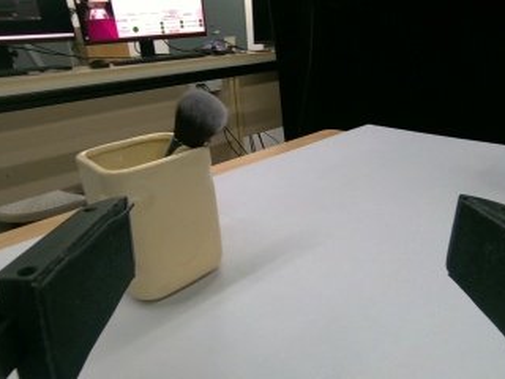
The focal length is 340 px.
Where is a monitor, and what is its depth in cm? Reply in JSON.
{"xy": [115, 21], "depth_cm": 161.6}
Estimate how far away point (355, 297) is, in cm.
25.2
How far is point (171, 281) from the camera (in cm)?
26.2
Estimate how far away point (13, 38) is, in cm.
142.3
